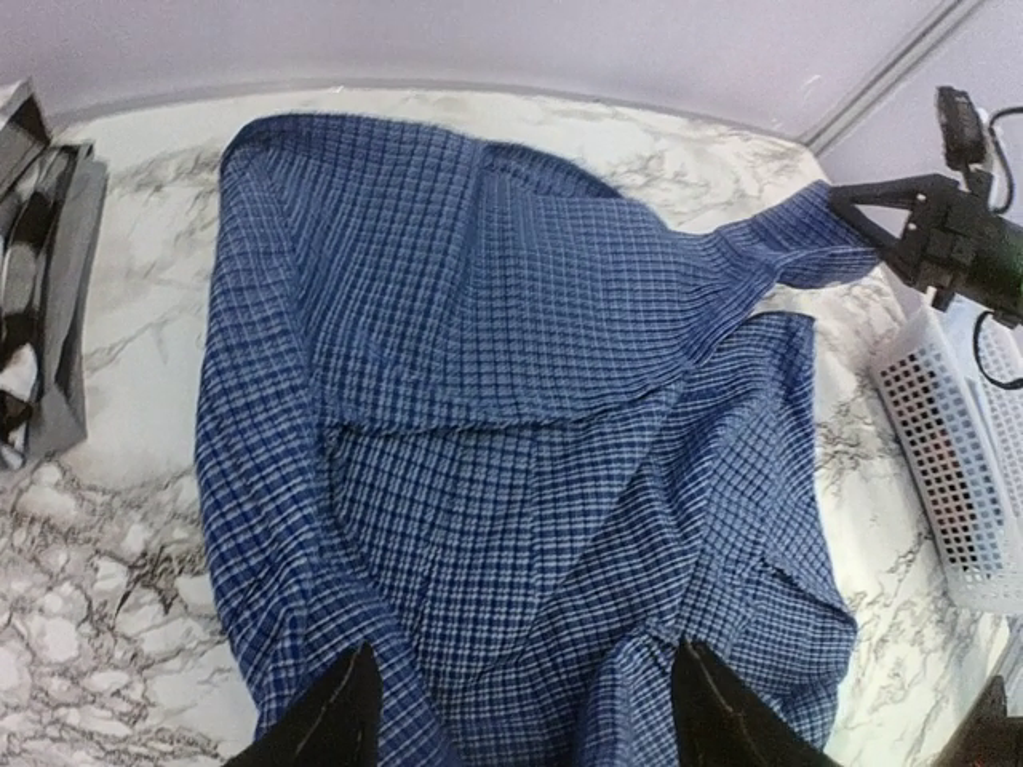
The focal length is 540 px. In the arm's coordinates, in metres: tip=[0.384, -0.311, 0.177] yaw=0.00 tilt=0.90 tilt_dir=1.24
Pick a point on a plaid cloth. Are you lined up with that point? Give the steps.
Plaid cloth: pixel (505, 448)
Spot straight below the gripper: (406, 639)
Offset right in the image ≈ 0.052 m
Offset up in the image ≈ 0.098 m
Image right, in the arm's axes = (cos(yaw), sin(yaw)) = (cos(0.00), sin(0.00)) = (1.000, 0.000)
Image up, in the arm's axes = (-sin(yaw), cos(yaw)) = (0.000, 1.000)
Move = offset right × image right + offset up × image up = 0.052 × (1.000, 0.000) + 0.098 × (0.000, 1.000) = (0.052, 0.098) m
Goal = tip + move = (0.384, -0.311) + (0.052, 0.098) = (0.436, -0.213) m
Length of the move = √(0.052² + 0.098²) = 0.111 m
Lined up (within 0.02 m)? 0.111 ≥ 0.02, so no
